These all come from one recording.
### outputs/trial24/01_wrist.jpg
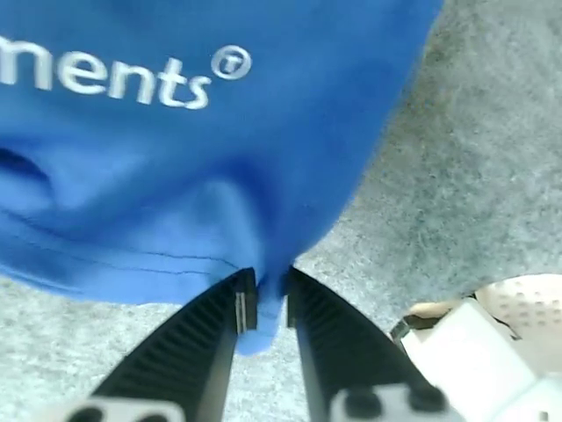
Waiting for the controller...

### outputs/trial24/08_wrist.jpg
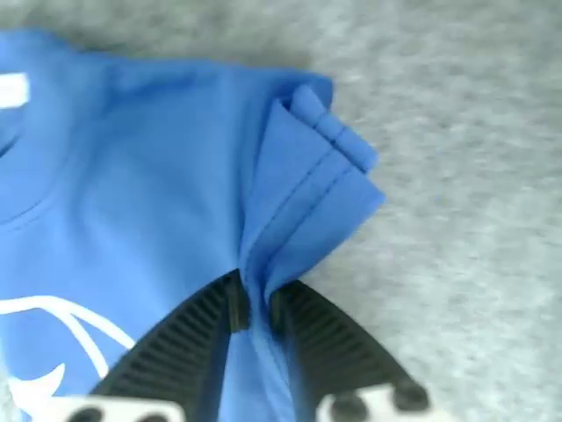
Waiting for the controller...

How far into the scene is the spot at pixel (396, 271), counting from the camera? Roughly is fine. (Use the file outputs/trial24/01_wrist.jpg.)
roughly 200 mm
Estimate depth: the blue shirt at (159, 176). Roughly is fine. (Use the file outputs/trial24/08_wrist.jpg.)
roughly 144 mm
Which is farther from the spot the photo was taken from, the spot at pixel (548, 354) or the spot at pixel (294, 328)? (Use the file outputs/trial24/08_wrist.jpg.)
the spot at pixel (548, 354)
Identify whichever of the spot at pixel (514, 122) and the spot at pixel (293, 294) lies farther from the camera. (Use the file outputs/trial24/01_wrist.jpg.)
the spot at pixel (514, 122)
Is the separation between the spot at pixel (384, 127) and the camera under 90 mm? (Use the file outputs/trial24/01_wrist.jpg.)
no
